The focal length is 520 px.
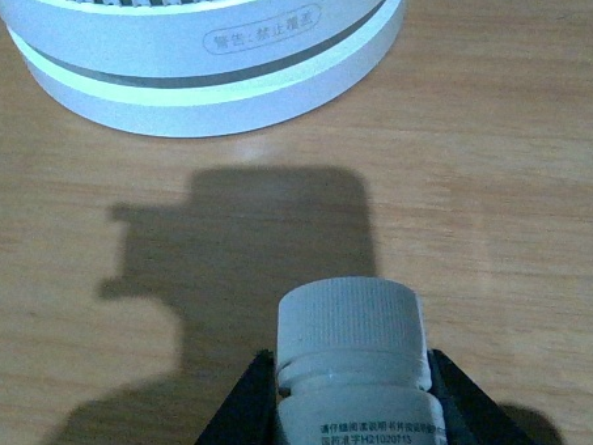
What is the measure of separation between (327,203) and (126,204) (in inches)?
2.56

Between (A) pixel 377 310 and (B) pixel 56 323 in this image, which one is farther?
(B) pixel 56 323

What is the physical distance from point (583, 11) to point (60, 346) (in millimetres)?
224

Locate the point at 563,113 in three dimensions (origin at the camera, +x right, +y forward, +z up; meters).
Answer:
(0.092, 0.179, 0.038)

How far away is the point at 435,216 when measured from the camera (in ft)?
0.521

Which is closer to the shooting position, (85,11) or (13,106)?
(85,11)

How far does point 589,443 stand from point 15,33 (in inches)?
8.22

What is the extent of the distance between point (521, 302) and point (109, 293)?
11.6 centimetres

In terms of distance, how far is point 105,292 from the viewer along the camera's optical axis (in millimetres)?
150

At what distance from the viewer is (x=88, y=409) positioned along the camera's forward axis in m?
0.131

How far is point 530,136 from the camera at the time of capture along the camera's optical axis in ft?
0.572

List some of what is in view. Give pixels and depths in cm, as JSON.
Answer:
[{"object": "bottle", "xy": [354, 368], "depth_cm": 8.2}]

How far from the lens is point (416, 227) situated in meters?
0.157

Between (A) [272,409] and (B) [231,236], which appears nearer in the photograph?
(A) [272,409]

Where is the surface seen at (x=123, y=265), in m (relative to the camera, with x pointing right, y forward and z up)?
(-0.051, 0.156, -0.013)

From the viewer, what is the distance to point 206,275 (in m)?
0.152

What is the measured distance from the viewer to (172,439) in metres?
0.125

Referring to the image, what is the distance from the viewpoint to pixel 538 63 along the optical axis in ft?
0.635
